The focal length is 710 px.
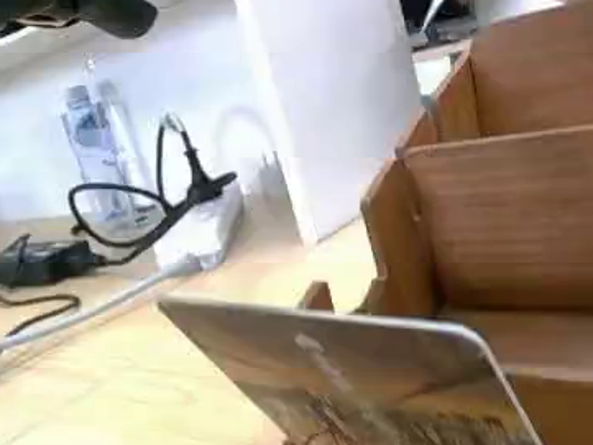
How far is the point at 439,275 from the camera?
0.721 ft

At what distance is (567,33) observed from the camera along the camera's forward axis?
0.225 metres

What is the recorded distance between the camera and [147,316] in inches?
18.24

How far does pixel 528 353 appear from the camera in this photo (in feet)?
0.617

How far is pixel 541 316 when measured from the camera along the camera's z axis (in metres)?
0.203
